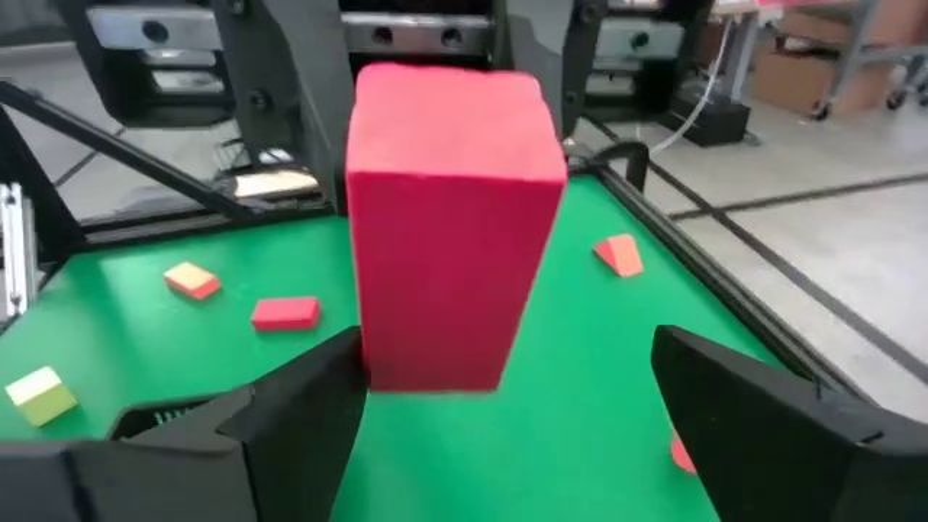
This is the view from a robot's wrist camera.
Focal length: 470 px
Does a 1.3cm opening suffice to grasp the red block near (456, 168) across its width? no
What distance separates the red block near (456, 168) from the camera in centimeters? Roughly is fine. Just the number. 6
